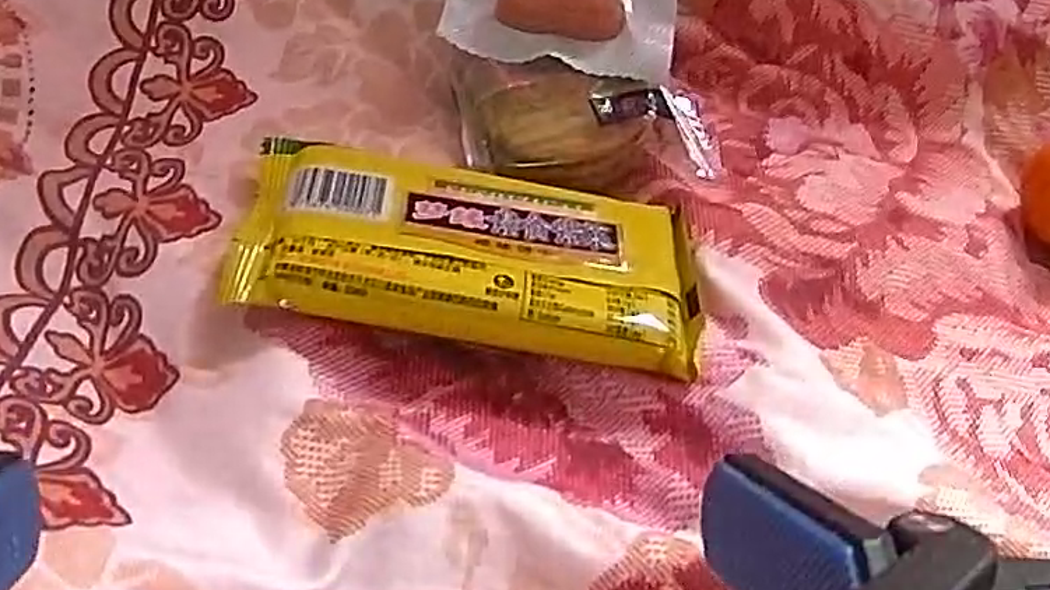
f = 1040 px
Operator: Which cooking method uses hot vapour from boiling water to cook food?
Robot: Steaming
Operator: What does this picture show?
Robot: A yellow packaged snack lies on a pink and red floral cloth near a clear-wrapped item, with a gripper's blue-padded jaws at the lower edges.
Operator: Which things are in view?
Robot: Yellow snack packet, clear-wrapped item, white packet, orange object, floral cloth, gripper jaws
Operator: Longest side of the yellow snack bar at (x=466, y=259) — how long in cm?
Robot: 11.3 centimeters
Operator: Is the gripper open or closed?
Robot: The gripper is open.
